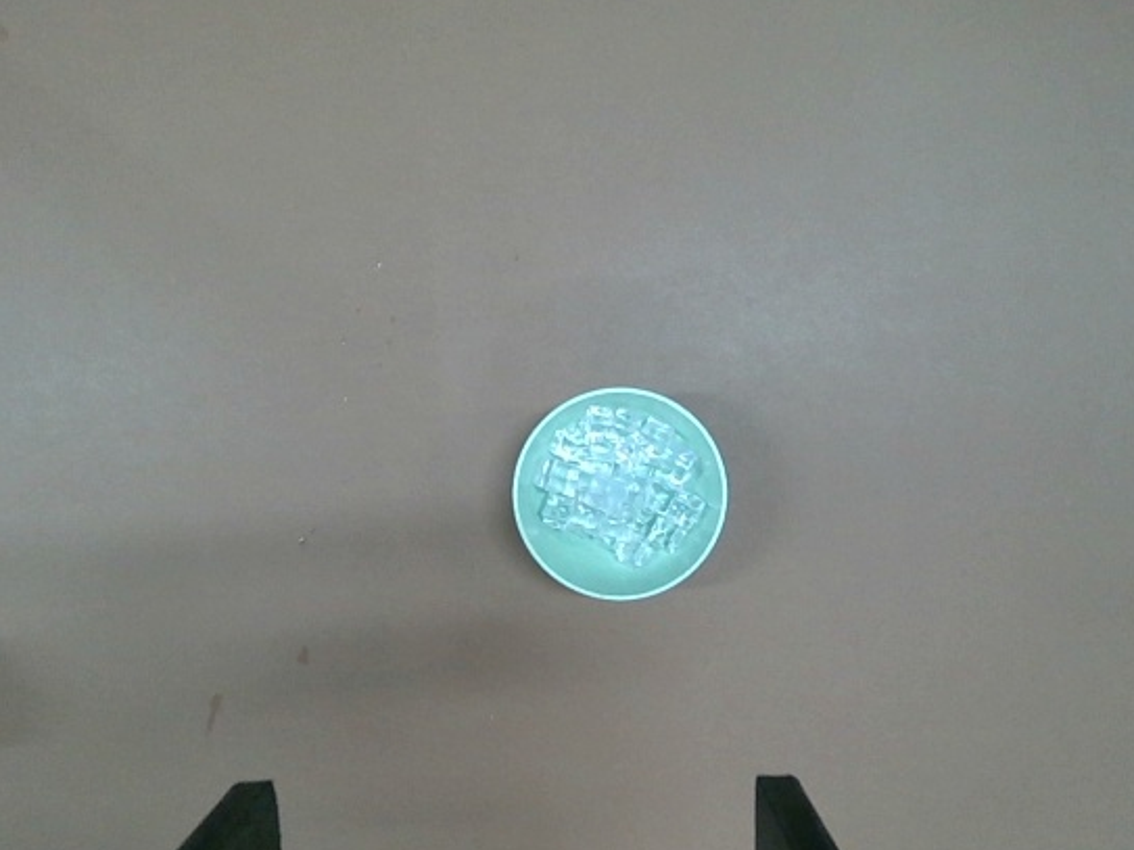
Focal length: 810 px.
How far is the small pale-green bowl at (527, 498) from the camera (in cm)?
52.0
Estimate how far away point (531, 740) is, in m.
0.587
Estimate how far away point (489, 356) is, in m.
0.554
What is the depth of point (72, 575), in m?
0.591
